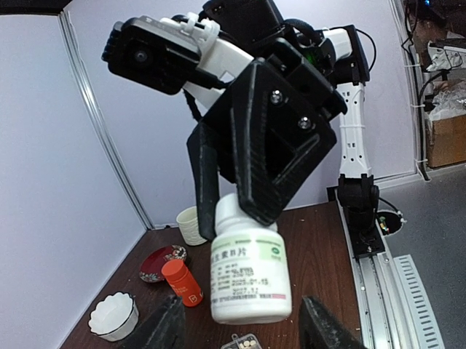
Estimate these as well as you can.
Input: If x-coordinates increased from the right edge toward the left edge, would the orange bottle at (178, 276) have a higher x-coordinate than the white bottle at (250, 278)?
(A) yes
(B) no
Output: A
Input: Explaining to a person looking back at the camera: is the orange bottle at (178, 276) on their left or right relative to the white bottle at (250, 278)?
(A) right
(B) left
Output: A
